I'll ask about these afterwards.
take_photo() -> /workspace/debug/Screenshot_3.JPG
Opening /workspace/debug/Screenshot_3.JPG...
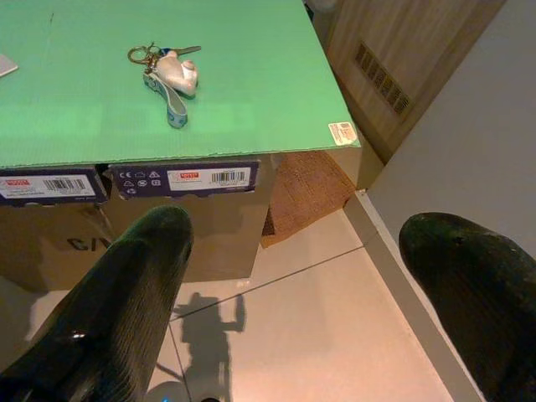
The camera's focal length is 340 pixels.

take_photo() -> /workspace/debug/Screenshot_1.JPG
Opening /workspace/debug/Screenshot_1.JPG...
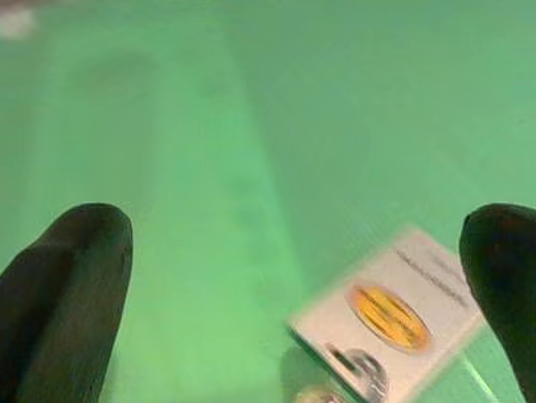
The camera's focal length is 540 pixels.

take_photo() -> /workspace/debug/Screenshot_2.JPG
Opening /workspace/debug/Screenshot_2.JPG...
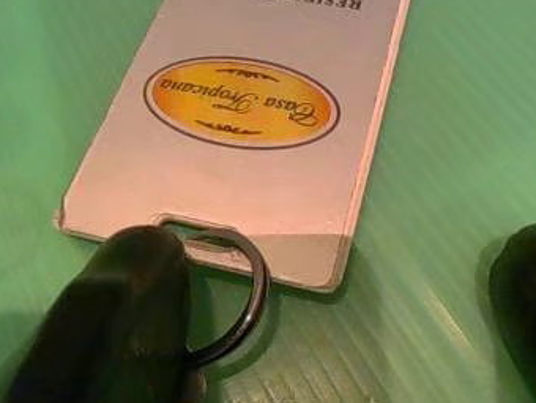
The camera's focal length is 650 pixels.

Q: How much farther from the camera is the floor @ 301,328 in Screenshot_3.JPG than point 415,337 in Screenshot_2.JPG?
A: 67.3 cm.
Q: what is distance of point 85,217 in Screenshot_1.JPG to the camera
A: 9.1 cm.
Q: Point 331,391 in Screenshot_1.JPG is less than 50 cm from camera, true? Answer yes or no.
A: Yes.
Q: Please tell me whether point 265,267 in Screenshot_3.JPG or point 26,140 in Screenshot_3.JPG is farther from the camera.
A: Point 265,267 in Screenshot_3.JPG.
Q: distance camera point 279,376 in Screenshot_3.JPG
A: 72.4 cm.
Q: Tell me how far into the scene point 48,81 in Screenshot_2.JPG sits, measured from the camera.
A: 14.0 cm.
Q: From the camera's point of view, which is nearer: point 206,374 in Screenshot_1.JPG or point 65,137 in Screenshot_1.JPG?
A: Point 206,374 in Screenshot_1.JPG.
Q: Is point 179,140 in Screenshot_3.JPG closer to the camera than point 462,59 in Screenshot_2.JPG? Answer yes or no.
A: No.
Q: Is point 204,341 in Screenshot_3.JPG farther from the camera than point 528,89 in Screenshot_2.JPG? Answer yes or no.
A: Yes.
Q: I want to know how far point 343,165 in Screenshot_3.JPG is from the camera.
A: 96.8 cm.
